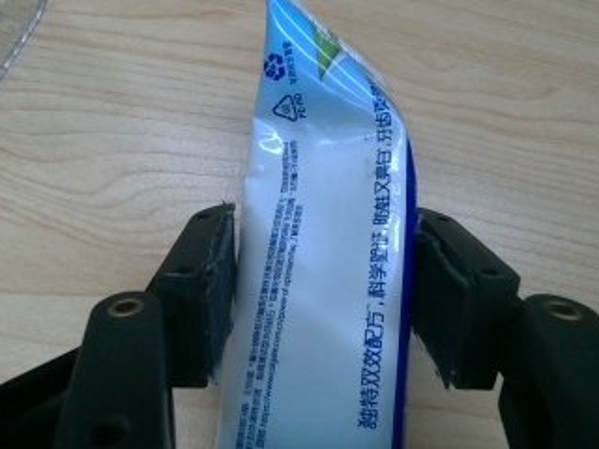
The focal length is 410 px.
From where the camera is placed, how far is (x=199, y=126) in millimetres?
135

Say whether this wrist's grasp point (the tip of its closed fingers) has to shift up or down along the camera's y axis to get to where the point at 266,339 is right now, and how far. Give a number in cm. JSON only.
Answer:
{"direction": "down", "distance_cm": 1.7}

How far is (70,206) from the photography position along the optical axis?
12.4 cm

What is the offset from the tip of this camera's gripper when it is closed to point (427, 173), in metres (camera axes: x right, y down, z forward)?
(0.037, -0.023, 0.022)

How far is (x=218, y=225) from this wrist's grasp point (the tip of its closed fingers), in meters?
0.032

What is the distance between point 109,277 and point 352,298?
7.6cm

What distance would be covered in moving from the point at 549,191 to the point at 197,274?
12.0 cm

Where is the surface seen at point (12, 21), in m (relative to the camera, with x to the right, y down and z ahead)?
(-0.097, -0.068, 0.133)

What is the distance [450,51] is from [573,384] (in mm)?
130

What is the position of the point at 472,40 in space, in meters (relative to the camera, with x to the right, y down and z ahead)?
(0.064, -0.068, 0.152)

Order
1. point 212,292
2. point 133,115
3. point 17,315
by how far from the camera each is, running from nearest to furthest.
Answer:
point 212,292, point 17,315, point 133,115

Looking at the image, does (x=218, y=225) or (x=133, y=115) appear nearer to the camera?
(x=218, y=225)

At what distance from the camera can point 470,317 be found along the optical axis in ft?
0.237

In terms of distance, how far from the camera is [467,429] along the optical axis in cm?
11.1

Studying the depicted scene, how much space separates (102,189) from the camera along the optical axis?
0.126m

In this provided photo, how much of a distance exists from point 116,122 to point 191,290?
0.087 metres

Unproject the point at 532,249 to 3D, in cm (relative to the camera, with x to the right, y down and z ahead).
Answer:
(7.3, 0.8, 12.9)

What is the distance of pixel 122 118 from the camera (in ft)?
0.439

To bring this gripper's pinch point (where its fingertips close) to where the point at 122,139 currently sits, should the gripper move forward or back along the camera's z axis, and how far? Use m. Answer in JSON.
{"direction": "forward", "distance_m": 0.019}

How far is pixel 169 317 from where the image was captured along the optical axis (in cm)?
7.3

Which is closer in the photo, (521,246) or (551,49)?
(521,246)

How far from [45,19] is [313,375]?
0.154m

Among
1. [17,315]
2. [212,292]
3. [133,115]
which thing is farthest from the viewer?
[133,115]

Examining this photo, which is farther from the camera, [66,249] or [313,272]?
[66,249]

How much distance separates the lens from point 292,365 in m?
0.082

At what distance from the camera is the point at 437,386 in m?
0.114

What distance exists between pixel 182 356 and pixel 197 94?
95 millimetres
